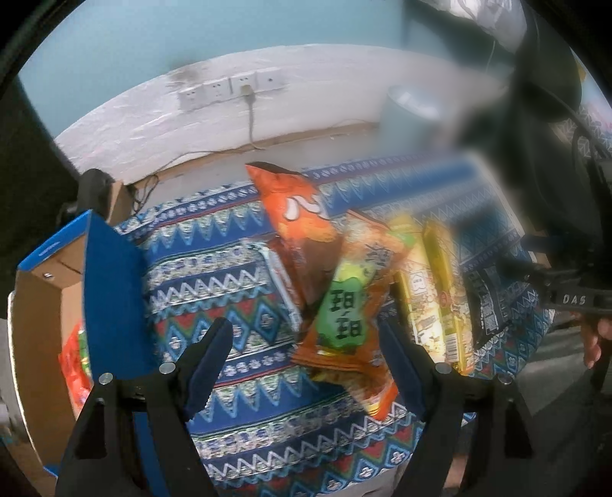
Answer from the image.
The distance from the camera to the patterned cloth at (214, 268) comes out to 261 mm.
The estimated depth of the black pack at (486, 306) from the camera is 239 mm.
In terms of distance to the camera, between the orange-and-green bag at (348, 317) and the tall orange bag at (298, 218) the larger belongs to the tall orange bag.
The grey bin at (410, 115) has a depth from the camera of 605 mm.
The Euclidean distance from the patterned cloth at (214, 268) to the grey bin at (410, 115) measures 738 mm.
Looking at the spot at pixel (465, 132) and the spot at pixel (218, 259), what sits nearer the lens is the spot at pixel (218, 259).
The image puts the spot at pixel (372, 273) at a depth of 189 mm.
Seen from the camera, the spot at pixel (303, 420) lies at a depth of 203 mm.
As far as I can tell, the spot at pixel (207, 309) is 240 mm from the camera.
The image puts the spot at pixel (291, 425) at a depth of 199 mm.
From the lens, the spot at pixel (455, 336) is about 215 mm away.
